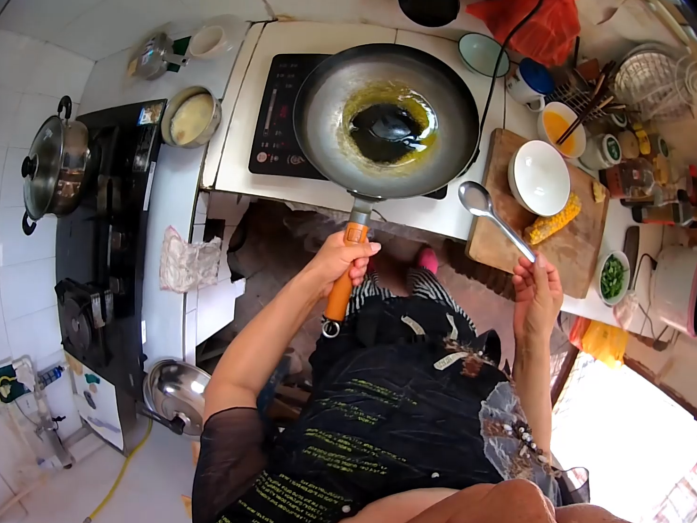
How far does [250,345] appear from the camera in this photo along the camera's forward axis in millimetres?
360

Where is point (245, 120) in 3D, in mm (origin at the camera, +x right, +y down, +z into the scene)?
(-234, -332, 588)

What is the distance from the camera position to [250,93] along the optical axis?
22.81 inches

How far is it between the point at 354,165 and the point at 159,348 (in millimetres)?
721

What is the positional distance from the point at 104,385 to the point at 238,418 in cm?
103.5

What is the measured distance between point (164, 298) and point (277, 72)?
62.5 cm

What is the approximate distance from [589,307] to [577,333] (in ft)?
1.49

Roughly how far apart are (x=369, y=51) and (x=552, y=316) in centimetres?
54.6

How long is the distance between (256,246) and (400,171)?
1040 mm

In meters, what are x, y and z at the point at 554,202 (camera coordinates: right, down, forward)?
(0.435, -0.130, 0.490)

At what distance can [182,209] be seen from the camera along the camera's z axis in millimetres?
613

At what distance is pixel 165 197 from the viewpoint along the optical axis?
60.8 cm

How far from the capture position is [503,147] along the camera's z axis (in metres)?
0.54

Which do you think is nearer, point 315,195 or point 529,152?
point 529,152

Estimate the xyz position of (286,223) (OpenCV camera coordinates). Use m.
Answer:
(-0.288, -0.178, 1.323)

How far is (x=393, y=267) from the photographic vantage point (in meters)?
1.37

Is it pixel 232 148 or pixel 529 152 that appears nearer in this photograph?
pixel 529 152

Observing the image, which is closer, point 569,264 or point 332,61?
point 332,61

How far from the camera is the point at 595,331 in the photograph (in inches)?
33.58

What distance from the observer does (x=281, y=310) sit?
38.5 cm

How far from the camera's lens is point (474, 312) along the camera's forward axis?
1337 mm
